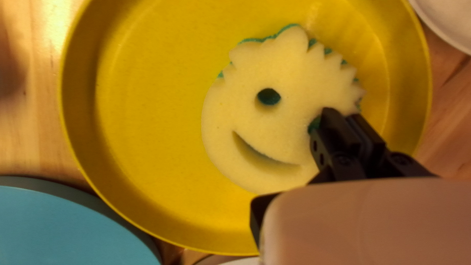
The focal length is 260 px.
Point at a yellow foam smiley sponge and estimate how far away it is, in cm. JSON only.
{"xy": [283, 80], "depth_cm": 14.4}
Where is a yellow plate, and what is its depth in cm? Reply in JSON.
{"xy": [146, 58], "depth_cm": 17.6}
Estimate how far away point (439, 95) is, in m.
0.197
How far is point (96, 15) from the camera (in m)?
0.150
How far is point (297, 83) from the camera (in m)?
0.144
